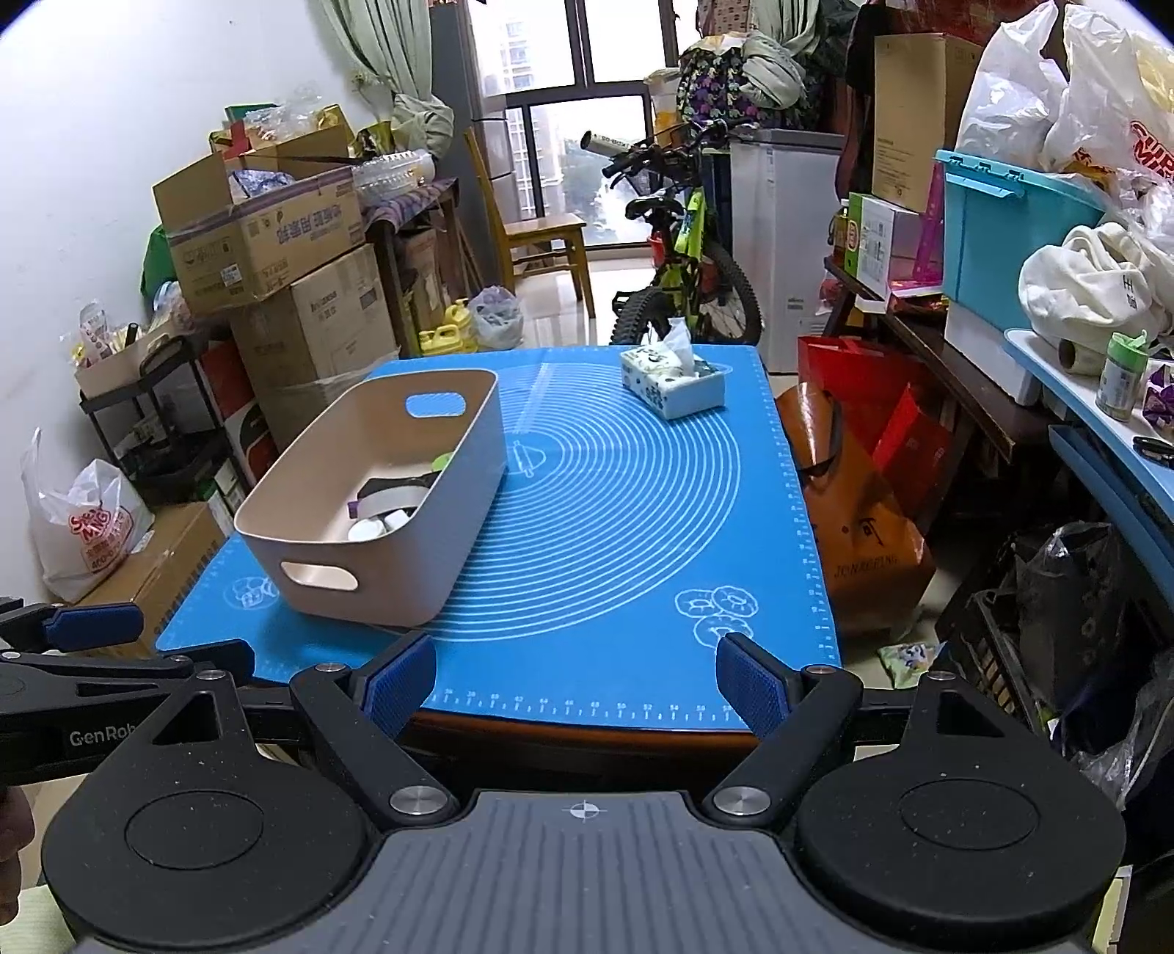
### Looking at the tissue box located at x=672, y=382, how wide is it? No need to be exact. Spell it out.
eleven centimetres

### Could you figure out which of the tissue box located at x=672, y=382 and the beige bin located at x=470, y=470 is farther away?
the tissue box

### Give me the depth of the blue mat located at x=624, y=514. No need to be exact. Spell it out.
fifty-seven centimetres

